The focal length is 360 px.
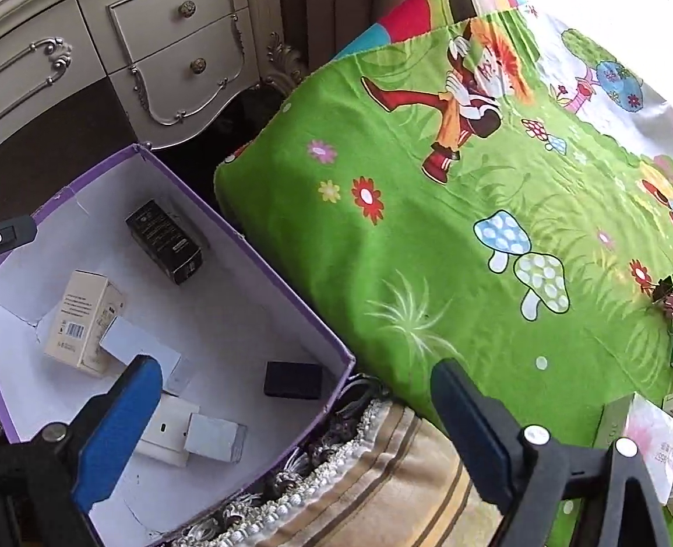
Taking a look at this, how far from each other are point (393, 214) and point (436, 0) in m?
0.25

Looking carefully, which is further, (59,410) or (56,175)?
(56,175)

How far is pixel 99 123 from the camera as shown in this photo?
0.44 m

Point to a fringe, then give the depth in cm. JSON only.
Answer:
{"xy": [289, 482], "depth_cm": 17.4}

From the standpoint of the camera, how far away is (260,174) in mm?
267

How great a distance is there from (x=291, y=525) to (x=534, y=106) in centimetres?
48.3

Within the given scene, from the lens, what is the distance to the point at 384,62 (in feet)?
0.94

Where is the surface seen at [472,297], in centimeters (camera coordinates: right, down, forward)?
(9.6, 1.7, 23.9)

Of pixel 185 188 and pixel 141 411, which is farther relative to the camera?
pixel 185 188

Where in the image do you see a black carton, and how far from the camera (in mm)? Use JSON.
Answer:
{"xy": [164, 241], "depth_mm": 335}

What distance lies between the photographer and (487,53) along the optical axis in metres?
0.34

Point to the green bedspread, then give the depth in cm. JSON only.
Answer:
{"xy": [496, 244], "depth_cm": 26.2}

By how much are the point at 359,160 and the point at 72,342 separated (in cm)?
30.7

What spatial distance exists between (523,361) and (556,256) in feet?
0.33

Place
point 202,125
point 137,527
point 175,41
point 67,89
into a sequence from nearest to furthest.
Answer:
point 137,527, point 67,89, point 175,41, point 202,125

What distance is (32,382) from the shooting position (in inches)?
10.27

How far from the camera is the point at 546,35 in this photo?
410 mm

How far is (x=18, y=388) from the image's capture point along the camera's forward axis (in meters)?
0.23

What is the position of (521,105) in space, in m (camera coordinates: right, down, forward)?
(0.233, -0.199, 0.363)

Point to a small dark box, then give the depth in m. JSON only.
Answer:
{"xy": [295, 379], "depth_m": 0.296}

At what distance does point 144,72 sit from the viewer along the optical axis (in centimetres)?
42.8

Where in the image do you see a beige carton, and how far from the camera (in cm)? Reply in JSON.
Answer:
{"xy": [82, 324], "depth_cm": 27.6}
